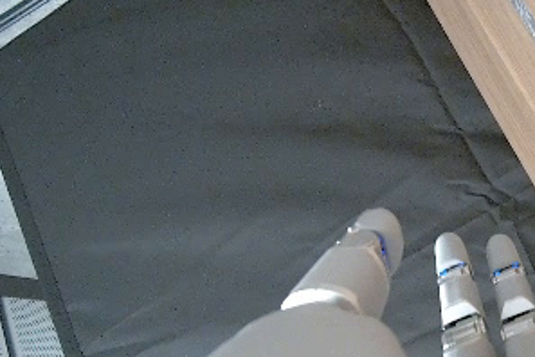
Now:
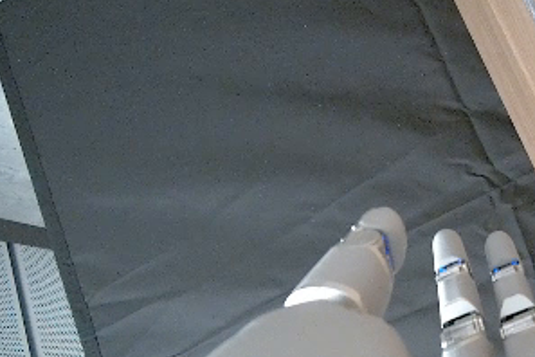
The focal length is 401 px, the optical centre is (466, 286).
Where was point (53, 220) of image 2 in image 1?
[45, 270]
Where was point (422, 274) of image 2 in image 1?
[424, 298]
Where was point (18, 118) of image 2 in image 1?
[7, 168]
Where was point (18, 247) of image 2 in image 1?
[8, 300]
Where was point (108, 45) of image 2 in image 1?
[97, 92]
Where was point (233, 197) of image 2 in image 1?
[229, 233]
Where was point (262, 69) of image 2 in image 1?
[253, 105]
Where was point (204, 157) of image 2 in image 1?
[198, 196]
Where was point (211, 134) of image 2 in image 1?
[205, 172]
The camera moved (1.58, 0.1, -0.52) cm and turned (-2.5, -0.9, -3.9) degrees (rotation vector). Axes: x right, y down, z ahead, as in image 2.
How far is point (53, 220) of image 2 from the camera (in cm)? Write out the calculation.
Same point in image 1: (45, 270)
Lens distortion: small, but non-square pixels can throw off triangulation
Depth: about 73.3 cm
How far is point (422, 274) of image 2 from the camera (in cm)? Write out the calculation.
Same point in image 1: (424, 298)
Lens distortion: small
With the camera's turn undone = (424, 298) rotated by (2.5, 0.9, 3.9) degrees = (430, 278)
Parallax in x = 430 - 422 = 8 px, too small to triangulate
Depth: about 58.1 cm
